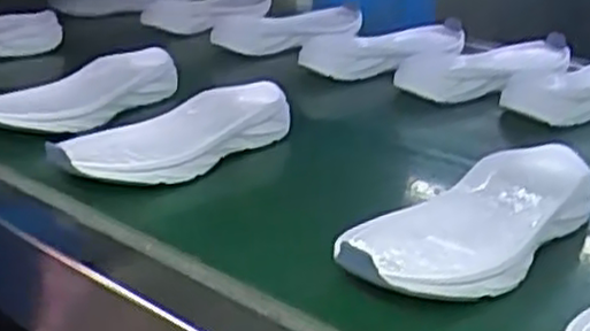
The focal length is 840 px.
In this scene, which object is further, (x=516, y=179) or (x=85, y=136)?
(x=85, y=136)

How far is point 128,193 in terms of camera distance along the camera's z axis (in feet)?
1.97

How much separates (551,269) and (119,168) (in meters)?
0.30

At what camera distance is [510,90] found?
2.595 ft

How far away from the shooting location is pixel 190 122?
2.265ft

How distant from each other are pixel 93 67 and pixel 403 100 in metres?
0.30

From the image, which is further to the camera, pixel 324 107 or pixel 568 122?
pixel 324 107

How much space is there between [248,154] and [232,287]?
248 mm

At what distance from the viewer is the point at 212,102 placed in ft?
2.37

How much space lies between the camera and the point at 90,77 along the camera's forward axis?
0.77m

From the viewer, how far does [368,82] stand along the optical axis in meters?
0.89

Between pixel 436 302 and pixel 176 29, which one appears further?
pixel 176 29

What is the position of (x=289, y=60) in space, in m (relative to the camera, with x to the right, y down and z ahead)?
(-0.007, -0.125, 0.999)

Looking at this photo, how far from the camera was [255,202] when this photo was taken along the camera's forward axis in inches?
27.91

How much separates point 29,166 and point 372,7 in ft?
3.07

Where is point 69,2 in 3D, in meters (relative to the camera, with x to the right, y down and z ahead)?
(-0.286, -0.206, 1.069)

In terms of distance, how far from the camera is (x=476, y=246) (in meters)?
0.51

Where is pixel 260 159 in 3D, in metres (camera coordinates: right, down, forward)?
(-0.030, -0.005, 0.722)

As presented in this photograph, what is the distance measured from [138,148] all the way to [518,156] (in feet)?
0.98

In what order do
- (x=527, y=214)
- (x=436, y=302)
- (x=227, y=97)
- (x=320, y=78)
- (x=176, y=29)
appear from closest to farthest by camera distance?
(x=436, y=302) → (x=527, y=214) → (x=227, y=97) → (x=320, y=78) → (x=176, y=29)

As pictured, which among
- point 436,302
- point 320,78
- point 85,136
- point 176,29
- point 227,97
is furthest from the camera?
point 176,29

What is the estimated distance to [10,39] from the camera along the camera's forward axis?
0.94m
